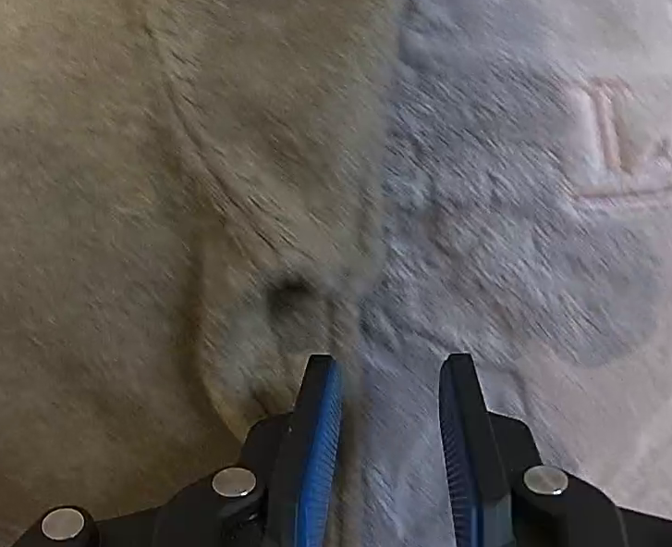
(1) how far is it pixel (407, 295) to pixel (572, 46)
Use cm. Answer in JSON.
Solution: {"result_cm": 8.1}
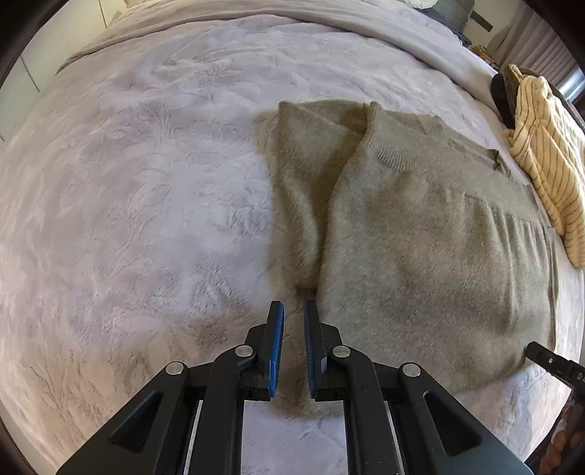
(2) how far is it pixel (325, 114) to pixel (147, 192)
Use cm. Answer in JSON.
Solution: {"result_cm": 17.2}
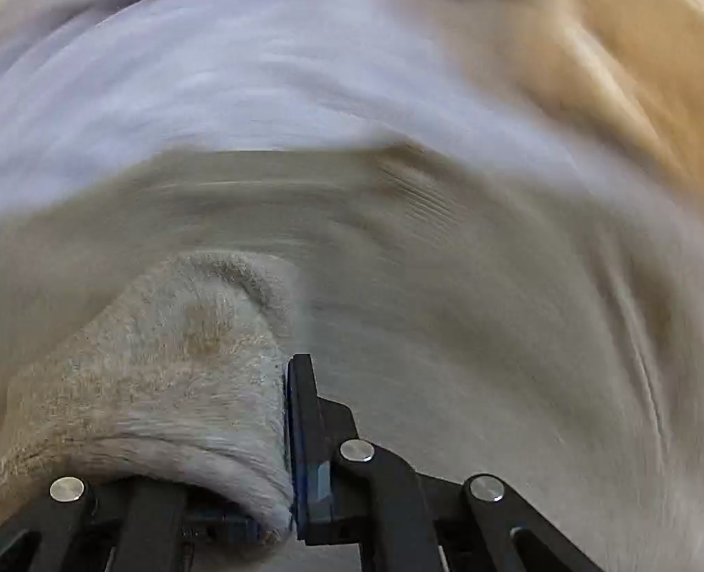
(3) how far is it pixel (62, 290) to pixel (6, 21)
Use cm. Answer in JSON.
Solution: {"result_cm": 51.5}
